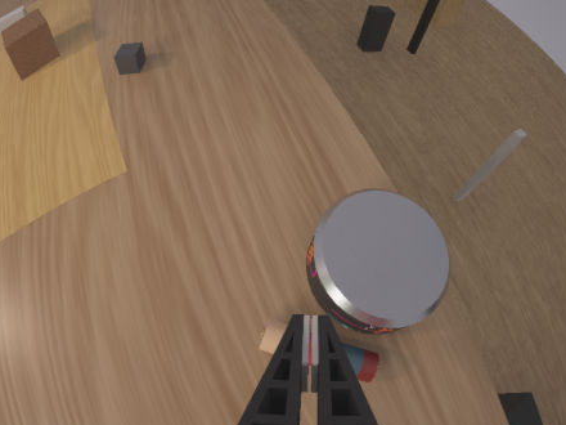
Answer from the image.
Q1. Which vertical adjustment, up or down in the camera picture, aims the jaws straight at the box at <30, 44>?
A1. up

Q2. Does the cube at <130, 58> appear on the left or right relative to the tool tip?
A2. left

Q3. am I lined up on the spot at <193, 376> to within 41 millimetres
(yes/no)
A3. no

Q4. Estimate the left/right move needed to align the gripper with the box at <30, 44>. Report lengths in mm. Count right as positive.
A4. -309

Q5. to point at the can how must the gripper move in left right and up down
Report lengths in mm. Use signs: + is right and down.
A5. [35, -5]

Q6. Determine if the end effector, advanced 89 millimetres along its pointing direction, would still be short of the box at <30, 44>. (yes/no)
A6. yes

